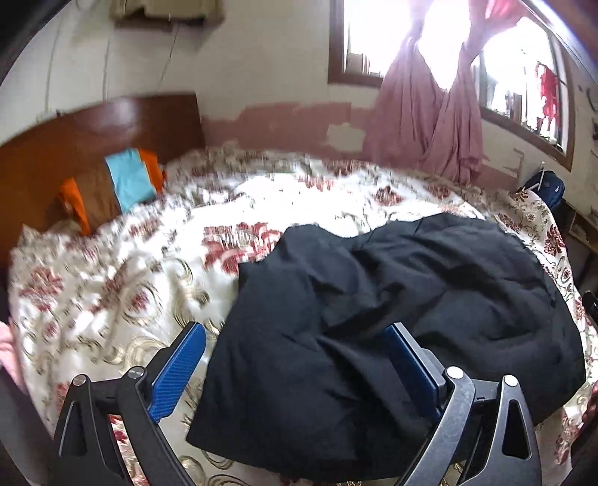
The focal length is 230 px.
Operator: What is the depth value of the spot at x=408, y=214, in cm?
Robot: Estimated at 55.6 centimeters.
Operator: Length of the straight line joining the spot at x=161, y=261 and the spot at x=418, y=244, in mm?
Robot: Around 366 millimeters.
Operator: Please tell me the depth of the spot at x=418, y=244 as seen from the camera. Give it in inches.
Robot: It's 9.8 inches away.
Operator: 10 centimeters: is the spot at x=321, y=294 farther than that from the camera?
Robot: yes
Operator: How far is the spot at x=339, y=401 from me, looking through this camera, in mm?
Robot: It's roughly 148 millimeters from the lens.
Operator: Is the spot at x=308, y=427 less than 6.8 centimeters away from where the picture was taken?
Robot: no
